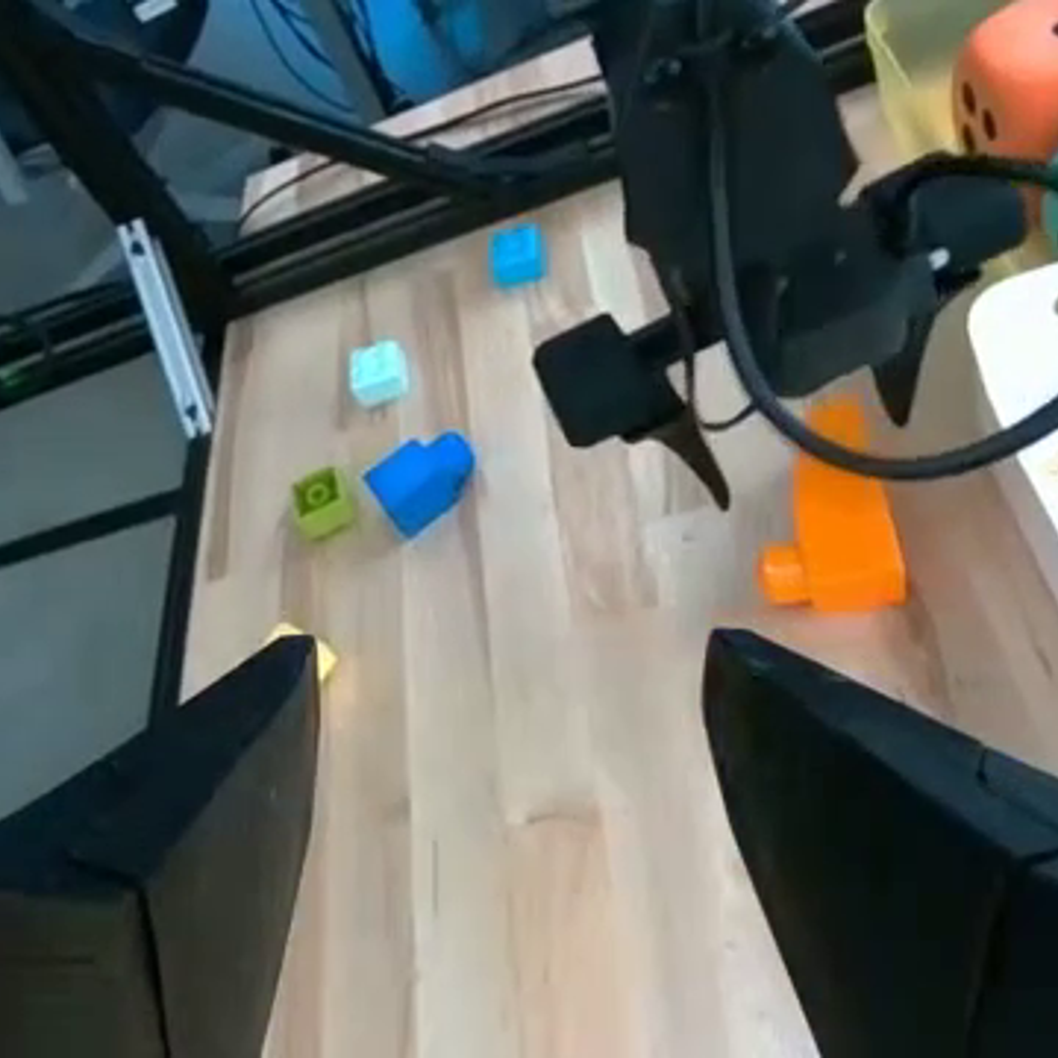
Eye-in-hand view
Give your best guess for how wide the blue block at (x=418, y=480) is. [centimetres] Digits only.
Answer:
5.9
The orange building block at (x=836, y=571) is how far from the camera (centimetres)? Digits only.
Answer:
40.0
Depth to the green block at (x=318, y=495), please. [centimetres] Digits only.
Answer:
56.2
What's the z-distance of the blue block at (x=418, y=480) from the camera (centimetres)? Digits only.
Answer:
52.3
